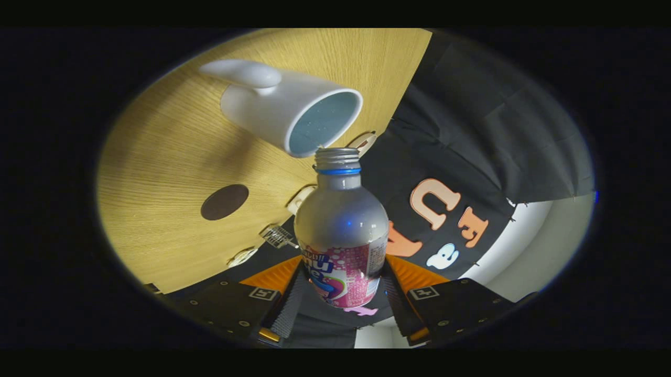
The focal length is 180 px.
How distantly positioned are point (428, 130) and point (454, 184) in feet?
1.538

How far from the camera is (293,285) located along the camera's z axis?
0.281ft

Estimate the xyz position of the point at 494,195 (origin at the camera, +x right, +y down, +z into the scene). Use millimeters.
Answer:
(1068, -2, 904)

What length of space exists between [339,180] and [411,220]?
84.5 cm

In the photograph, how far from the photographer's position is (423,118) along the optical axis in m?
0.849

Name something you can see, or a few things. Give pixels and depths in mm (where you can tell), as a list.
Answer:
- white cup (282,102)
- dark round coaster (224,202)
- bottle (341,225): 92 mm
- wooden desk (172,157)

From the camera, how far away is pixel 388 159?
0.951 meters

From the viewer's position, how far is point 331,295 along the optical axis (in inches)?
4.37

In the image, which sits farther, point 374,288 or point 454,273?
point 454,273

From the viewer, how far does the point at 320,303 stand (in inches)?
28.28

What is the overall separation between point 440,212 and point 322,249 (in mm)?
943

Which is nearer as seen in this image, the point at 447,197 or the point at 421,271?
the point at 421,271

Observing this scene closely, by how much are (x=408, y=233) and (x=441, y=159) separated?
24.13 inches

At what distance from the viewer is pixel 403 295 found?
71mm

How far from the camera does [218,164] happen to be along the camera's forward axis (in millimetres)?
213

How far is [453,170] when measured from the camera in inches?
36.27

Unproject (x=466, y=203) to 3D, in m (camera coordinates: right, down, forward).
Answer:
(0.737, 0.066, 0.885)
